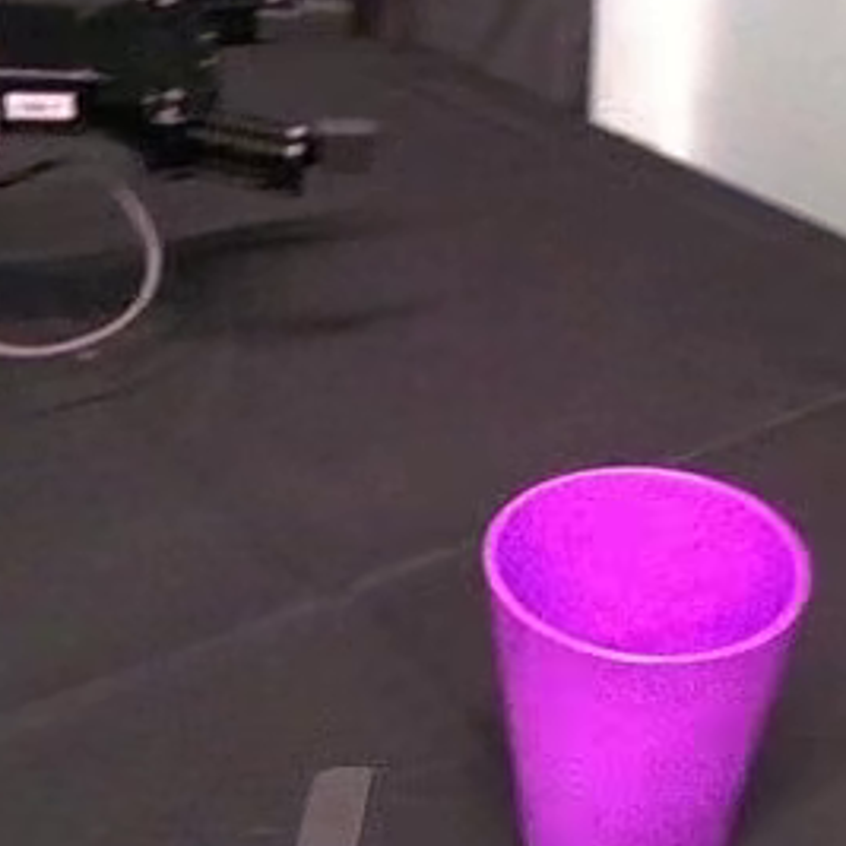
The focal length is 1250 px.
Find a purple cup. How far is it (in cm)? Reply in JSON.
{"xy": [651, 590], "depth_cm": 29.5}
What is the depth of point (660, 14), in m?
1.153
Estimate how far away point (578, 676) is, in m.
0.234
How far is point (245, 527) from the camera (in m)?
0.392
